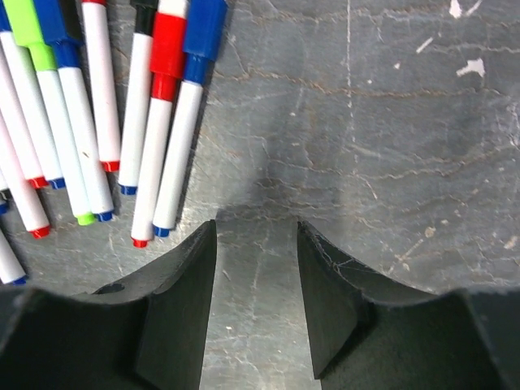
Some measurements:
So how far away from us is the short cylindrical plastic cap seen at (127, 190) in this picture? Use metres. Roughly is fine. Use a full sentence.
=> In this image, the depth of the short cylindrical plastic cap seen at (127, 190) is roughly 0.15 metres.
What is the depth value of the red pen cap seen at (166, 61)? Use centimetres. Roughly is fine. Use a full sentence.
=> The red pen cap seen at (166, 61) lies at roughly 13 centimetres from the camera.
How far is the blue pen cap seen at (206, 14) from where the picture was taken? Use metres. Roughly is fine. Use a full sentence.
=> The blue pen cap seen at (206, 14) sits 0.13 metres from the camera.
